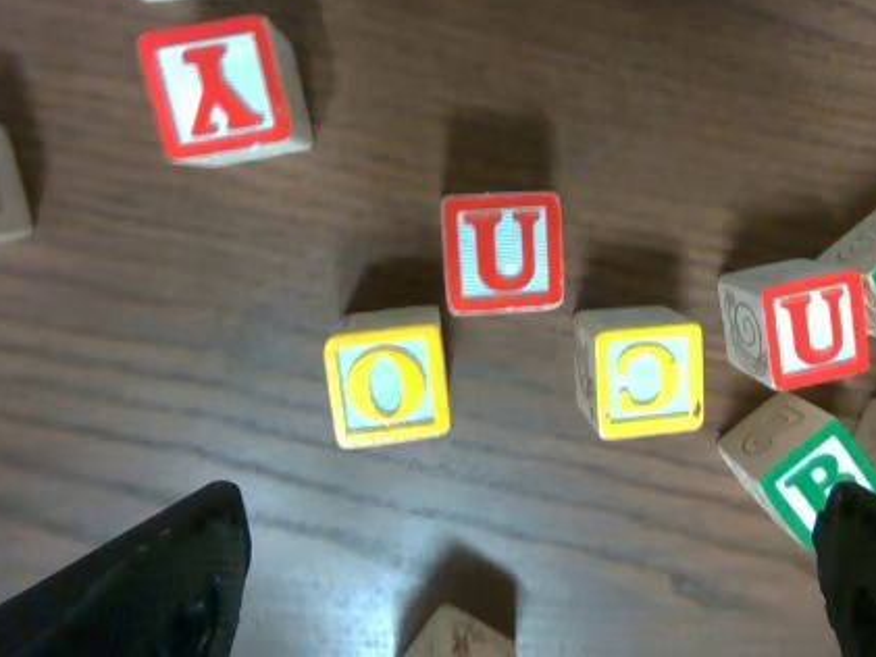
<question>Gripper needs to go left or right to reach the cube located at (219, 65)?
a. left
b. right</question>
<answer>a</answer>
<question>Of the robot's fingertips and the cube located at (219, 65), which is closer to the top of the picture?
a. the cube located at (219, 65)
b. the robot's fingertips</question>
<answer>a</answer>
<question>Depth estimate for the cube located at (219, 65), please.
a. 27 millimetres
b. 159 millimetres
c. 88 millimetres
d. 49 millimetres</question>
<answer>b</answer>
